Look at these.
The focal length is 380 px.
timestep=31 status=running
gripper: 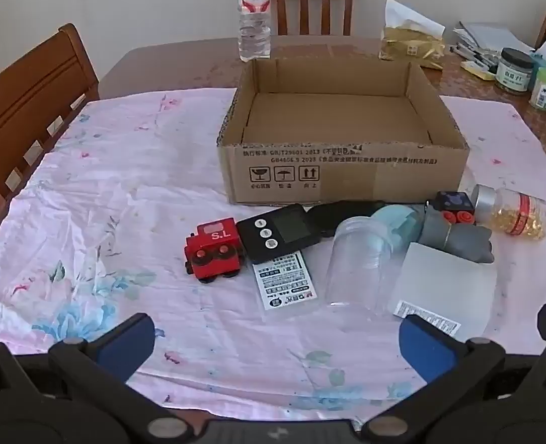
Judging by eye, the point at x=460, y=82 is 62.4cm from the camera.
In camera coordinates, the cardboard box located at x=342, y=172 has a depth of 36.1cm.
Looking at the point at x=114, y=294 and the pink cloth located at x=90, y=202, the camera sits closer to the point at x=114, y=294.
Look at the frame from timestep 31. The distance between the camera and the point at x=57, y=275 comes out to 34.3cm.
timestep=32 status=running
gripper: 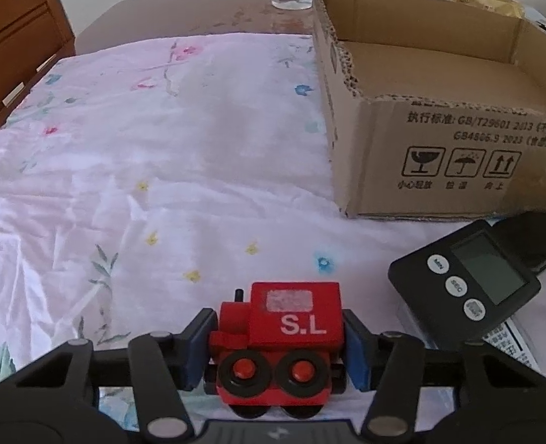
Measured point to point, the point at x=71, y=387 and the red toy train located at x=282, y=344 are 7.3cm apart.
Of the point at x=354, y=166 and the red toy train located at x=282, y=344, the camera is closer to the red toy train located at x=282, y=344.
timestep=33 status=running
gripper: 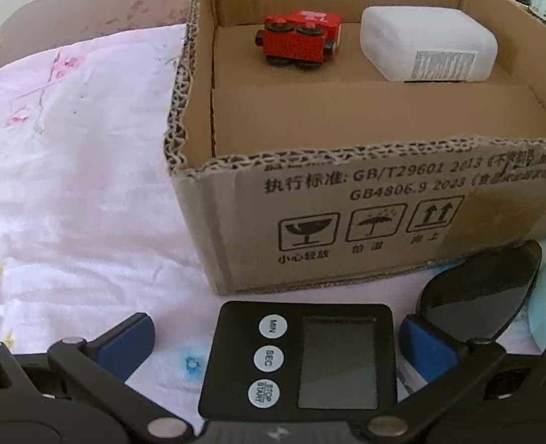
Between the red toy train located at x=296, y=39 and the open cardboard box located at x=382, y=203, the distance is 15.9cm.
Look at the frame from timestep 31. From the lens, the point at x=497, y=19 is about 124.0cm away.
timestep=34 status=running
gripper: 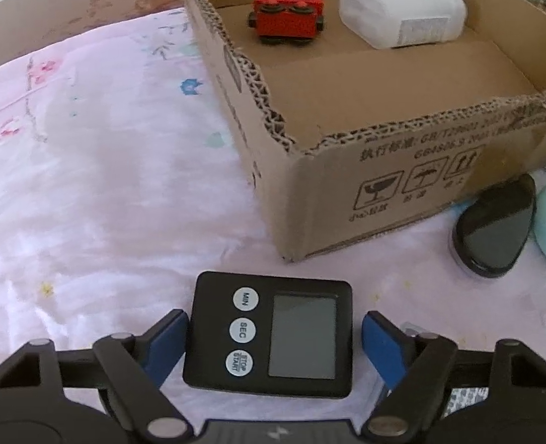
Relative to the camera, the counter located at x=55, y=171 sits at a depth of 19.9cm.
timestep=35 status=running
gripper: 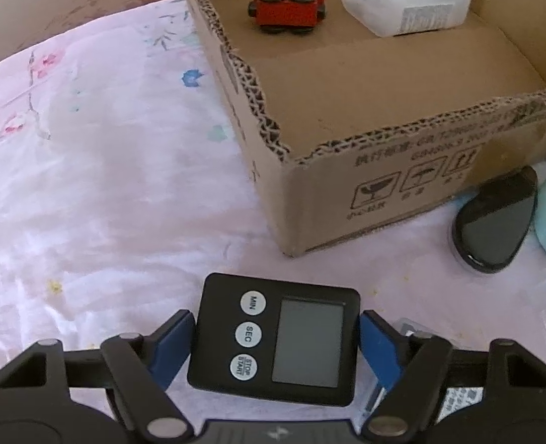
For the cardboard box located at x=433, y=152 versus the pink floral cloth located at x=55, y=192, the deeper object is the pink floral cloth.
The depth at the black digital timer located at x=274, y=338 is 13.2cm.
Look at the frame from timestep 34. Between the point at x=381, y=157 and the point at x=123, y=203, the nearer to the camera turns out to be the point at x=381, y=157.
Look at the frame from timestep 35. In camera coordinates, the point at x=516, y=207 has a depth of 17.8cm.
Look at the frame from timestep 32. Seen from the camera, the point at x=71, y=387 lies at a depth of 6.9cm.
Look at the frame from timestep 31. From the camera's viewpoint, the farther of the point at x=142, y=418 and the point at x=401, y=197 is the point at x=401, y=197.
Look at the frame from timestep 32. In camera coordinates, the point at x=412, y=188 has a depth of 18.5cm.
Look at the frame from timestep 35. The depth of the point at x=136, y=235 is 18.2cm.
